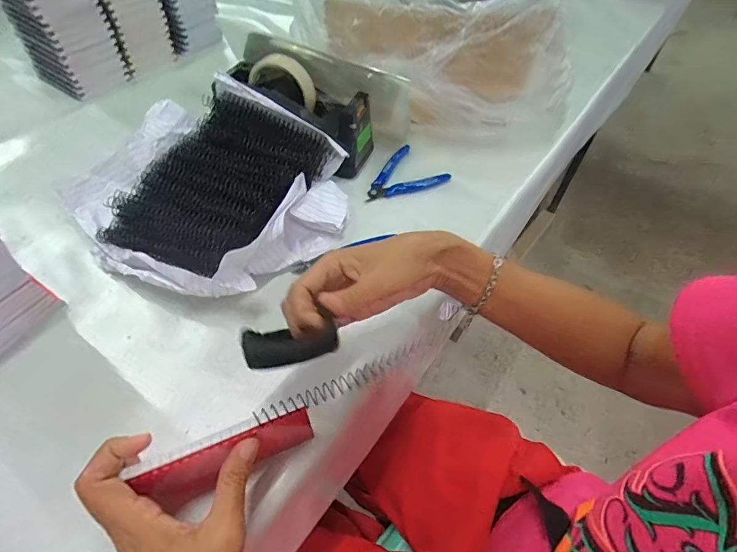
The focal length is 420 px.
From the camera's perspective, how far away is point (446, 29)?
475 mm

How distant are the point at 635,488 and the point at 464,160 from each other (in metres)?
0.46

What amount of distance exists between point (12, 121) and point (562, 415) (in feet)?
4.32

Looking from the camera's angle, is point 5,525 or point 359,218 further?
point 359,218

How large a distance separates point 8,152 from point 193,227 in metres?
0.36

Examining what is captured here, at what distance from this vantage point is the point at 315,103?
0.53 m

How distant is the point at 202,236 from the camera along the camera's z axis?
0.42 meters

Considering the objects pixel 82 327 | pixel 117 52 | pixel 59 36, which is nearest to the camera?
pixel 82 327

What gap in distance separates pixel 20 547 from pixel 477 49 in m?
0.62

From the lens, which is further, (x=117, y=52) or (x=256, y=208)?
(x=117, y=52)

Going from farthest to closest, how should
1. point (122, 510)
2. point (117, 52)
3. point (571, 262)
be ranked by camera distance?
point (571, 262), point (117, 52), point (122, 510)

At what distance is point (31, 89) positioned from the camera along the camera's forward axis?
2.334 feet

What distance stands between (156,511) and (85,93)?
656mm

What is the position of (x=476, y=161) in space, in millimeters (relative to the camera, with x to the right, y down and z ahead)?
(158, -168, 612)

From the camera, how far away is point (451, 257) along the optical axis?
34.1 cm

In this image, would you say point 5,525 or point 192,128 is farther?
point 192,128

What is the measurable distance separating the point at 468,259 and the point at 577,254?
4.090ft

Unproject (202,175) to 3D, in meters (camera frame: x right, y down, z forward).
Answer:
(-0.191, -0.116, 0.481)

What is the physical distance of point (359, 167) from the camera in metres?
0.56

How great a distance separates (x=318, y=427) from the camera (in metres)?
0.36

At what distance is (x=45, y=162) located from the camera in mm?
557

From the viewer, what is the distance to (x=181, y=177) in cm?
48.0

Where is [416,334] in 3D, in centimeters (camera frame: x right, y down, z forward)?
(4.9, 6.0, 42.3)
